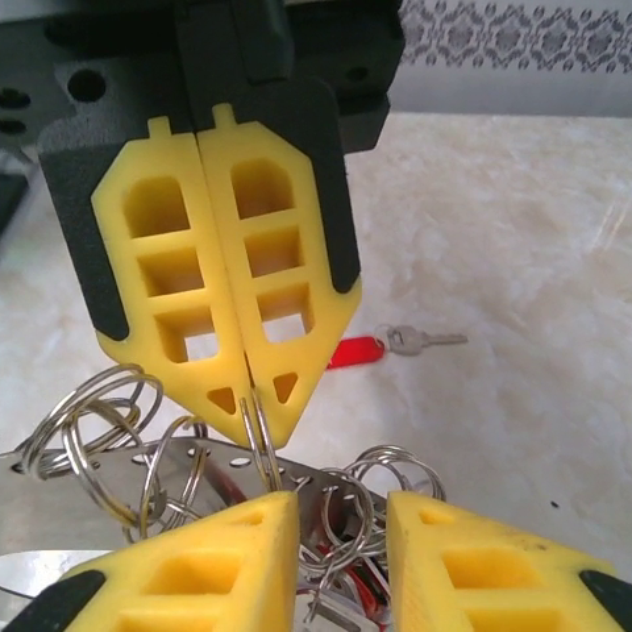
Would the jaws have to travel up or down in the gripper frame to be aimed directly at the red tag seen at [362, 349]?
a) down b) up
a) down
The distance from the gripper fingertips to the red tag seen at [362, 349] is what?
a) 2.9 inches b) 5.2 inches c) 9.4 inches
c) 9.4 inches
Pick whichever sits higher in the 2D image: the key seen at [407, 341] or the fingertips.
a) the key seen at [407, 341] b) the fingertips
a) the key seen at [407, 341]
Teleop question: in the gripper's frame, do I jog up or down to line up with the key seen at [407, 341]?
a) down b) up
a) down
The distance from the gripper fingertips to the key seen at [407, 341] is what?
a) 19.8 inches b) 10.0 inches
b) 10.0 inches
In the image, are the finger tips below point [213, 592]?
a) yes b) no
b) no
